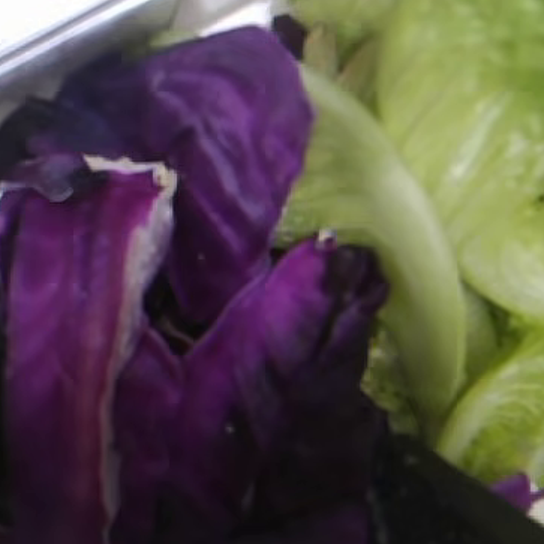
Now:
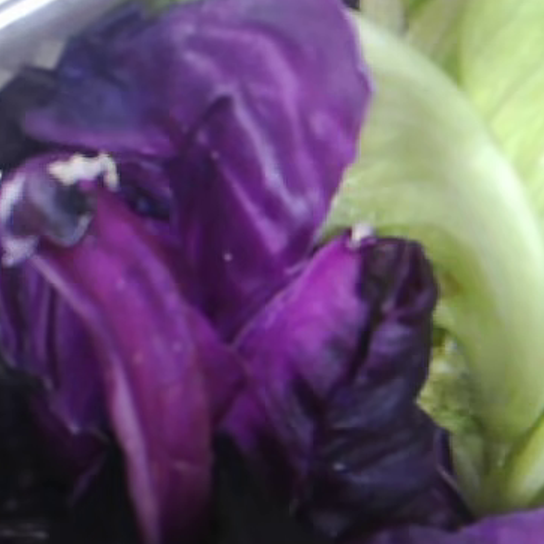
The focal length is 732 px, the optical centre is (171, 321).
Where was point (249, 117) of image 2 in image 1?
[210, 143]
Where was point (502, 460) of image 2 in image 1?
[433, 435]
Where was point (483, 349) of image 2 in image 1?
[406, 336]
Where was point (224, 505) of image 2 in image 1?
on the gripper
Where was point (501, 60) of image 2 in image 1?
[408, 98]
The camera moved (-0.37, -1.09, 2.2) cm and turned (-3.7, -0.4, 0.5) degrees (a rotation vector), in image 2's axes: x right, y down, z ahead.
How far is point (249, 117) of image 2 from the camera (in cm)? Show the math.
In image 1: (210, 143)
Lens distortion: small
Corrected for the turn = (210, 143) rotated by (3.7, 0.4, -0.5) degrees = (214, 92)
Shift in x = 214 − 249 = -35 px
Pixels from centre = 214 − 171 = 43 px
Depth = (focal length × move right − pixels from centre × move ahead) / shift = (732 × (-0.37) − 43 × 2.2) / (-35) = (-270.84 − 94.6) / (-35) = -365.44 / (-35) = 10.4 cm
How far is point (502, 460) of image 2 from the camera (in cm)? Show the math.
In image 1: (433, 435)
Lens distortion: small
Corrected for the turn = (433, 435) rotated by (3.7, 0.4, -0.5) degrees = (437, 385)
Shift in y = 385 − 460 = -75 px
Pixels from centre = 385 − 321 = 64 px
Depth = (focal length × move down − pixels from centre × move ahead) / shift = (732 × (-1.09) − 64 × 2.2) / (-75) = (-797.88 − 140.8) / (-75) = -938.68 / (-75) = 12.5 cm
